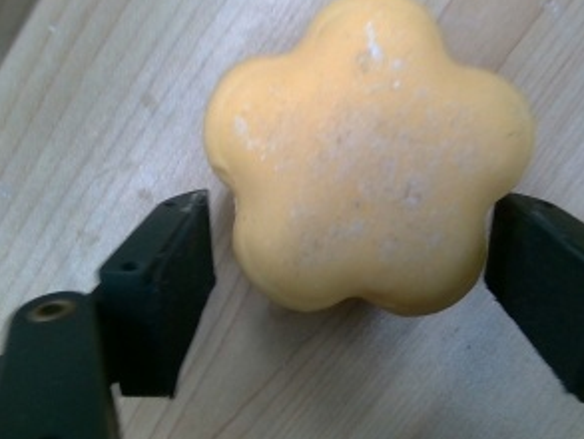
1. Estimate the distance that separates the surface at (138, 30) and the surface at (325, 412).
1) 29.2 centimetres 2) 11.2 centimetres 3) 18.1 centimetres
2)
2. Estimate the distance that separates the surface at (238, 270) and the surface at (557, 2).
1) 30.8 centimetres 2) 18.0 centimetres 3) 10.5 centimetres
3)
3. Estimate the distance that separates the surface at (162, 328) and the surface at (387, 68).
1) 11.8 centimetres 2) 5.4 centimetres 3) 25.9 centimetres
2)
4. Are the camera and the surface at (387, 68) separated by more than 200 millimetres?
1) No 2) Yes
1)
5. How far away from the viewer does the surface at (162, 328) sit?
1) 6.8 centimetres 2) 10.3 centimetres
1)
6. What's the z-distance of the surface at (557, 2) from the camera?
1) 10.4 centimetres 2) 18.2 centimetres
1)
